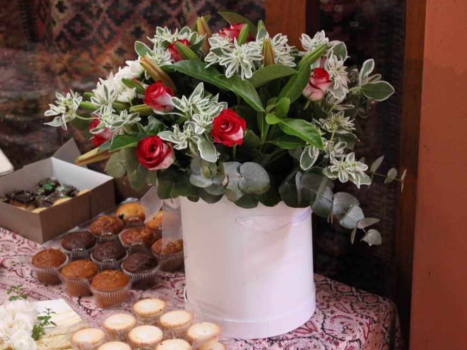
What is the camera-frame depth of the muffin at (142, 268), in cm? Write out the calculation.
Opposite edges: (121, 268), (159, 268)
Physical span parallel to the image plane ≈ 9.9 cm
Span in pixels = 159 − 121 = 38 px
Focal length ≈ 640 px
Distance = focal length × physical span ÷ span in pixels = 640 × 9.9 ÷ 38 = 166.7 cm
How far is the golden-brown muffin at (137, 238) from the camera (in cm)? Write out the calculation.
Opposite edges: (119, 239), (157, 237)
Physical span parallel to the image plane ≈ 10.6 cm
Span in pixels = √((157 − 119)² + (239 − 237)²) = 38 px
Distance = focal length × physical span ÷ span in pixels = 640 × 10.6 ÷ 38 = 178.5 cm
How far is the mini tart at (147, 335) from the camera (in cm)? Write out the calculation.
Opposite edges: (127, 335), (163, 335)
Physical span parallel to the image plane ≈ 7.6 cm
Span in pixels = 163 − 127 = 36 px
Distance = focal length × physical span ÷ span in pixels = 640 × 7.6 ÷ 36 = 135.1 cm
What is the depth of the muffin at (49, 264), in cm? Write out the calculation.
Opposite edges: (49, 247), (49, 285)
Physical span parallel to the image plane ≈ 10.0 cm
Span in pixels = 285 − 247 = 38 px
Distance = focal length × physical span ÷ span in pixels = 640 × 10.0 ÷ 38 = 168.4 cm
